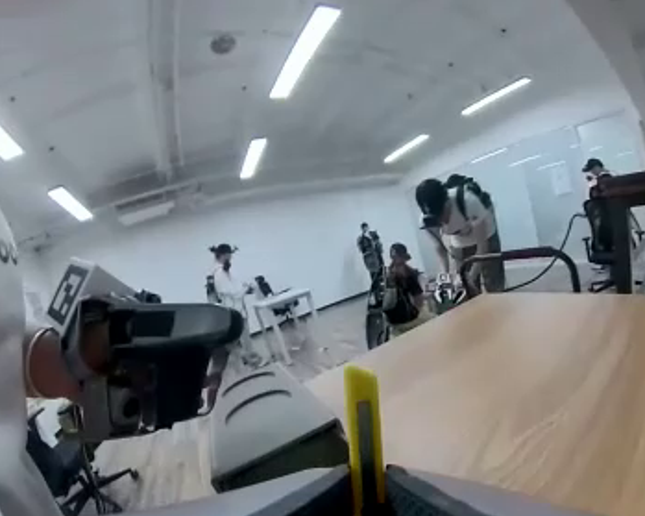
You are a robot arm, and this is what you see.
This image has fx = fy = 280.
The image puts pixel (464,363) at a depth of 38 cm.
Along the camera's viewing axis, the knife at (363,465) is 8 cm out.
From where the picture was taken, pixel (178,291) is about 502 cm away.
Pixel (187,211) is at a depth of 527 cm.
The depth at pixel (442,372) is 37 cm.
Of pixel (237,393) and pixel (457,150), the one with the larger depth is pixel (457,150).
